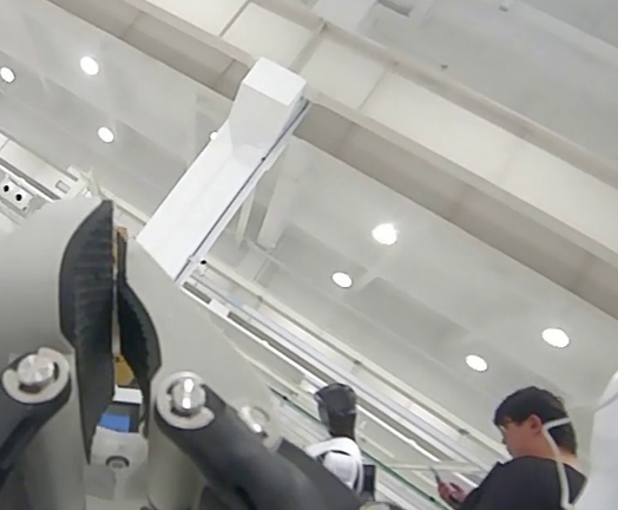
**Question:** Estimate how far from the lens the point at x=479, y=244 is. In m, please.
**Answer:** 5.97 m from the camera.

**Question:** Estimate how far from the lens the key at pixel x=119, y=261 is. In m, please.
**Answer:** 0.13 m from the camera.

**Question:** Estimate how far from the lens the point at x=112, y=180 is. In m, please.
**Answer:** 7.19 m from the camera.

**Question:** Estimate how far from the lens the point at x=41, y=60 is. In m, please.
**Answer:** 6.39 m from the camera.

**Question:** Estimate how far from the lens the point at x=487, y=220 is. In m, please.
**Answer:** 5.87 m from the camera.

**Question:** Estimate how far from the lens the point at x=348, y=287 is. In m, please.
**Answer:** 7.35 m from the camera.

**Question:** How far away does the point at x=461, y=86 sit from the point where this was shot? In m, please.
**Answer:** Somewhere near 5.63 m.

